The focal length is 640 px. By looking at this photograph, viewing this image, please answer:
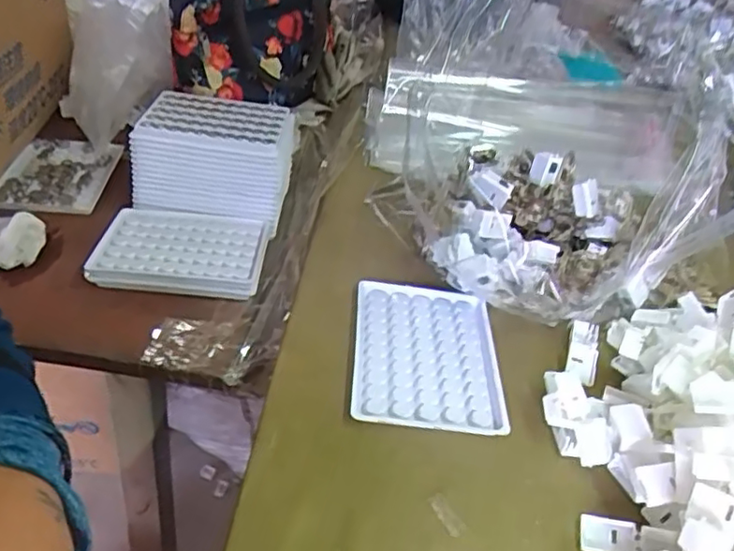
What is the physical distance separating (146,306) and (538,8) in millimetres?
676

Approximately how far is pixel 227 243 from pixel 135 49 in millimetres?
254

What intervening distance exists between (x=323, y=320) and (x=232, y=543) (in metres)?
0.164

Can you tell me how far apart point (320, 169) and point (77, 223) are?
0.223 metres

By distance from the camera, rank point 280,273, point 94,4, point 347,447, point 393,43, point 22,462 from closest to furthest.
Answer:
point 22,462 < point 347,447 < point 280,273 < point 94,4 < point 393,43

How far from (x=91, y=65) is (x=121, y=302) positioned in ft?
0.878

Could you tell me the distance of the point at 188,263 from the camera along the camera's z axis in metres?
0.501

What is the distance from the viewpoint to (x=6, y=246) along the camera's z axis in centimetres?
48.6

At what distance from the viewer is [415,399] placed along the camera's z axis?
0.384m

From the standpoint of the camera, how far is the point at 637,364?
0.403 meters

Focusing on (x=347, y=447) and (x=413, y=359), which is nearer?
(x=347, y=447)

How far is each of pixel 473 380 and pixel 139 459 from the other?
0.357m

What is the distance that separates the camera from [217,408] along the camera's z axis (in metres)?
1.060

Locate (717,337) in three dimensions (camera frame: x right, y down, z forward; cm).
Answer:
(21.4, 3.8, 38.8)

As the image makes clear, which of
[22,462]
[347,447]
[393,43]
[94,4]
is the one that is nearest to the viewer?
[22,462]

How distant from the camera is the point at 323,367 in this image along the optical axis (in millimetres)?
397

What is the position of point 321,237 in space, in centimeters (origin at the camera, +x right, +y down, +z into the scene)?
(-3.7, -3.1, 51.4)

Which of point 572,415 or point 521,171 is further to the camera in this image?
point 521,171

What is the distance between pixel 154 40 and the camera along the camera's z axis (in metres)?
0.635

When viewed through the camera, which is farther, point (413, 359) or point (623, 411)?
point (413, 359)

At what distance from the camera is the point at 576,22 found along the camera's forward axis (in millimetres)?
998

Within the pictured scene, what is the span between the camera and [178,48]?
1.957ft

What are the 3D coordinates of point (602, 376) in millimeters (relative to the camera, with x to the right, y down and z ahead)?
(159, 68, 430)
